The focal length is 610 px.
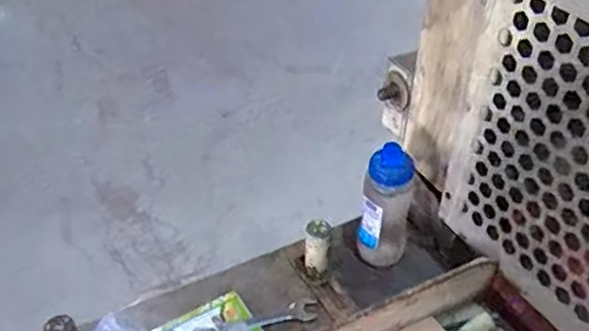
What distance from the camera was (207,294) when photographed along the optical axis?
3.016 feet

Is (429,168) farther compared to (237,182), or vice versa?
(237,182)

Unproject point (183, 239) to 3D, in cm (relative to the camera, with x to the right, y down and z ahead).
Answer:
(-40.7, 27.3, 222.9)

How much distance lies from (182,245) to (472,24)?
1.659 metres

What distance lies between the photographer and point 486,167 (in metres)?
0.773

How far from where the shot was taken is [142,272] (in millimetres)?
2212

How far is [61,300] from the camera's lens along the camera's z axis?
7.446 feet

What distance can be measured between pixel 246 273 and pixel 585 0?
0.597 meters

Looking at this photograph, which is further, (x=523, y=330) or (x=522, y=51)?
(x=523, y=330)

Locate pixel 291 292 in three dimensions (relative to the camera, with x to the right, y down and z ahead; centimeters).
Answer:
(-0.5, 18.9, 90.5)

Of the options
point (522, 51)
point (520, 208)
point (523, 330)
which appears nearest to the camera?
point (522, 51)

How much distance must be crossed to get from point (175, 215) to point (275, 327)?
1614 millimetres

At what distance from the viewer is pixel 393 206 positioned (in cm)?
87.1

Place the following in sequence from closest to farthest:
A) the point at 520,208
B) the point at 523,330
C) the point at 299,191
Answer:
the point at 520,208, the point at 523,330, the point at 299,191

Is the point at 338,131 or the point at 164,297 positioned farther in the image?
the point at 338,131

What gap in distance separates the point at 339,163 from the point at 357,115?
242 mm

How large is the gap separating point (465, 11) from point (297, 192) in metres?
1.737

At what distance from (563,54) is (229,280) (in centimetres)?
56.7

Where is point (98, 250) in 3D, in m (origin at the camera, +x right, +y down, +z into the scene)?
(-0.753, 0.327, 2.327)

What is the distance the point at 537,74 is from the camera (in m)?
0.651

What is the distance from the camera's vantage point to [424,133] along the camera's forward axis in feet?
2.978

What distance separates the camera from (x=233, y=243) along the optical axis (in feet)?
7.242

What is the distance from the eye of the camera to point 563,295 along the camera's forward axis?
0.718m
